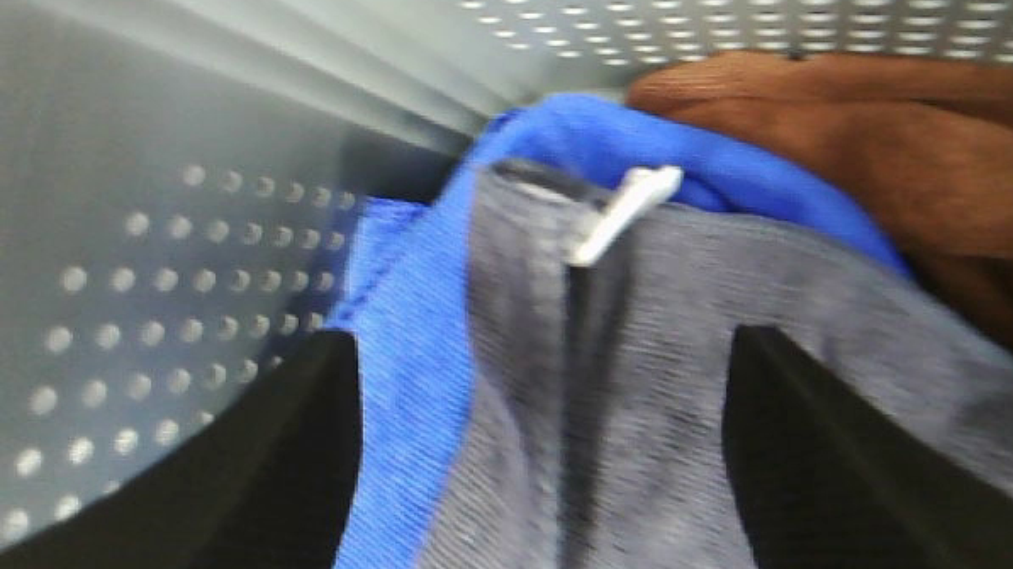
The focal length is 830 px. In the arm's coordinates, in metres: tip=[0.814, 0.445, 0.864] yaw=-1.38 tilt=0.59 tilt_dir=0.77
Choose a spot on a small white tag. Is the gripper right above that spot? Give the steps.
Small white tag: pixel (618, 209)
Going straight down, the gripper lands at: (612, 358)
Offset right in the image ≈ 0.005 m
Offset up in the image ≈ 0.027 m
Image right, in the arm's axes = (cos(yaw), sin(yaw)) = (cos(-1.38), sin(-1.38)) = (0.190, -0.982)
Image up, in the arm's axes = (-sin(yaw), cos(yaw)) = (0.982, 0.190)
Move = offset right × image right + offset up × image up = 0.005 × (0.190, -0.982) + 0.027 × (0.982, 0.190) = (0.027, 0.000) m
Goal = tip + move = (0.814, 0.445) + (0.027, 0.000) = (0.841, 0.445) m
Length of the move = √(0.027² + 0.000²) = 0.027 m
Lined up (within 0.02 m)? 0.027 ≥ 0.02, so no
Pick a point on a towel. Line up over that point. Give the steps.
Towel: pixel (645, 394)
Going straight down, the gripper lands at: (612, 358)
Offset right in the image ≈ 0.006 m
Offset up in the image ≈ -0.007 m
Image right, in the arm's axes = (cos(yaw), sin(yaw)) = (cos(-1.38), sin(-1.38)) = (0.190, -0.982)
Image up, in the arm's axes = (-sin(yaw), cos(yaw)) = (0.982, 0.190)
Move = offset right × image right + offset up × image up = 0.006 × (0.190, -0.982) + (-0.007) × (0.982, 0.190) = (-0.006, -0.007) m
Goal = tip + move = (0.814, 0.445) + (-0.006, -0.007) = (0.808, 0.438) m
Length of the move = √((-0.006)² + (-0.007)²) = 0.009 m
Lined up to begin with (within 0.02 m)? 0.009 < 0.02, so yes
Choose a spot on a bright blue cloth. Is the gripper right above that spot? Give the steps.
Bright blue cloth: pixel (408, 359)
Going straight down, the gripper lands at: (612, 358)
Offset right in the image ≈ -0.043 m
Offset up in the image ≈ -0.002 m
Image right, in the arm's axes = (cos(yaw), sin(yaw)) = (cos(-1.38), sin(-1.38)) = (0.190, -0.982)
Image up, in the arm's axes = (-sin(yaw), cos(yaw)) = (0.982, 0.190)
Move = offset right × image right + offset up × image up = -0.043 × (0.190, -0.982) + (-0.002) × (0.982, 0.190) = (-0.010, 0.042) m
Goal = tip + move = (0.814, 0.445) + (-0.010, 0.042) = (0.804, 0.487) m
Length of the move = √((-0.010)² + 0.042²) = 0.043 m
Lined up (within 0.02 m)? 0.043 ≥ 0.02, so no
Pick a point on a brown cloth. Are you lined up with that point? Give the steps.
Brown cloth: pixel (917, 155)
Going straight down, the gripper lands at: (612, 358)
Offset right in the image ≈ 0.059 m
Offset up in the image ≈ 0.043 m
Image right, in the arm's axes = (cos(yaw), sin(yaw)) = (cos(-1.38), sin(-1.38)) = (0.190, -0.982)
Image up, in the arm's axes = (-sin(yaw), cos(yaw)) = (0.982, 0.190)
Move = offset right × image right + offset up × image up = 0.059 × (0.190, -0.982) + 0.043 × (0.982, 0.190) = (0.053, -0.050) m
Goal = tip + move = (0.814, 0.445) + (0.053, -0.050) = (0.867, 0.395) m
Length of the move = √(0.053² + (-0.050)²) = 0.073 m
Lined up (within 0.02 m)? 0.073 ≥ 0.02, so no
